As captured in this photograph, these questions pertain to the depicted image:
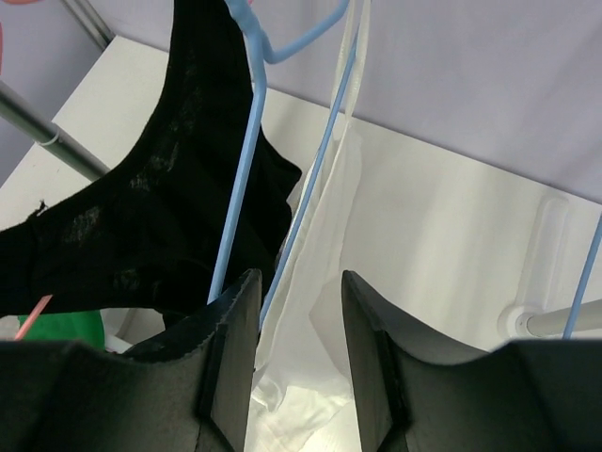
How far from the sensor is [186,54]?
236mm

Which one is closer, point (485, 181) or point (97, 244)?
point (97, 244)

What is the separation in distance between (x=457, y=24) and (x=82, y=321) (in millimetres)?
510

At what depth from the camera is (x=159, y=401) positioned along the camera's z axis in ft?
0.169

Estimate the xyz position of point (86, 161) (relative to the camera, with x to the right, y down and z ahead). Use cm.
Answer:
(-21.6, -6.8, 36.1)

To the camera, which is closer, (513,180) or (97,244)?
(97,244)

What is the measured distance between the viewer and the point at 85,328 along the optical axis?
401 millimetres

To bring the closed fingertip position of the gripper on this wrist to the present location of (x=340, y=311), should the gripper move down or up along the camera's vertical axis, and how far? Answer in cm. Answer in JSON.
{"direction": "down", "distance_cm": 9.1}

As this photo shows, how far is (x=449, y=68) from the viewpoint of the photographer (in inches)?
16.76

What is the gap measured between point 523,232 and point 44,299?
0.552 m

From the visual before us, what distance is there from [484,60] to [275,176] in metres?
0.263

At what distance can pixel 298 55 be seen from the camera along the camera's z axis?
524 mm

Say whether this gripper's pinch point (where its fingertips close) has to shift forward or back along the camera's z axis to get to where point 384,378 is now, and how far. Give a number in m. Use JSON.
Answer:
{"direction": "back", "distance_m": 0.075}

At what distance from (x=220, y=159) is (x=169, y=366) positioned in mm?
281

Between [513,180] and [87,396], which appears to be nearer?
[87,396]

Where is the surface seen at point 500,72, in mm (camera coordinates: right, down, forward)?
(215, -172, 400)

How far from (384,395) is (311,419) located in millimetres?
441

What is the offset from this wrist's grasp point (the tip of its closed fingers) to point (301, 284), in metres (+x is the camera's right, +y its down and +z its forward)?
(-0.003, 0.056, 0.361)

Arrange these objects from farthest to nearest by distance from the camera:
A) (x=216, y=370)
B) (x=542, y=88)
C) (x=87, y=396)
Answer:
(x=542, y=88) > (x=216, y=370) > (x=87, y=396)

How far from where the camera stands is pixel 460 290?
49.7cm

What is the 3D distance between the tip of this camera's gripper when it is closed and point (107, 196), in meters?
0.161

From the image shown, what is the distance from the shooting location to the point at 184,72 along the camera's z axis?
0.243 metres

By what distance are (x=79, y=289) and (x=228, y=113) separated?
0.173 meters

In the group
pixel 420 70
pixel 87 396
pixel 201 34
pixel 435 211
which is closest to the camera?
pixel 87 396

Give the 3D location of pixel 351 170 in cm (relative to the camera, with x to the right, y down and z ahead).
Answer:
(7.2, -9.1, 56.8)

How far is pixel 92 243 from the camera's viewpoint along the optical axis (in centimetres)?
24.3

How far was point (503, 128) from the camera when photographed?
47.2cm
